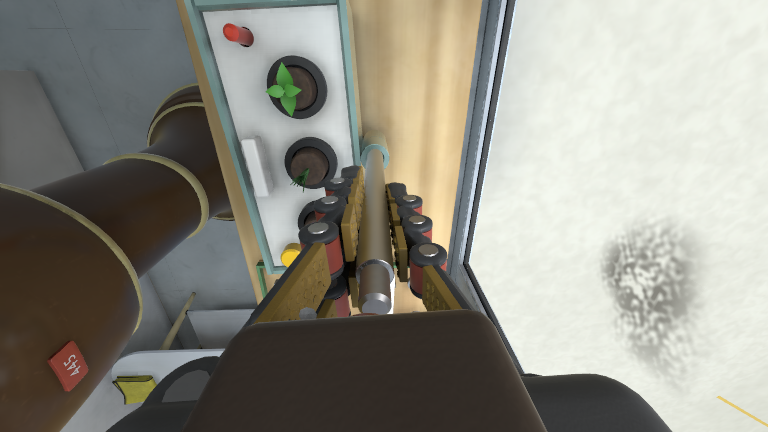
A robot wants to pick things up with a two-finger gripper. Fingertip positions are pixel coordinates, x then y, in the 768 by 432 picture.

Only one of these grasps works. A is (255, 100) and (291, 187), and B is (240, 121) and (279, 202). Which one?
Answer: B

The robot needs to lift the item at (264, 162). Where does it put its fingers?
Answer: [[243, 165], [278, 163]]

